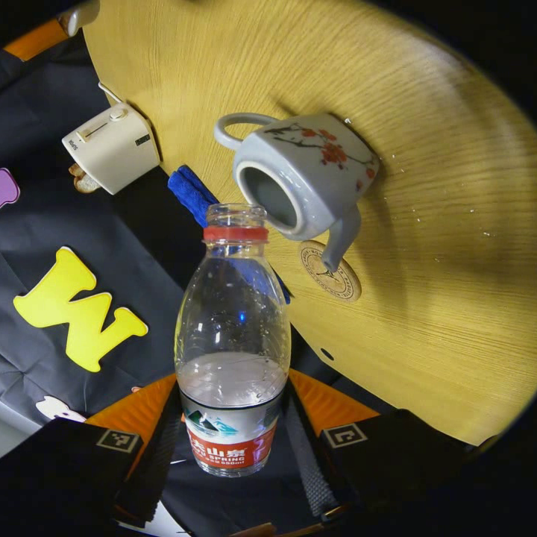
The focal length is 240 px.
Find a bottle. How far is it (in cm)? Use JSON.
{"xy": [233, 343], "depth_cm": 9.9}
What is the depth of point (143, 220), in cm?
56.6
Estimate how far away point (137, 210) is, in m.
0.560
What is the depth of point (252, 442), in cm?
10.2
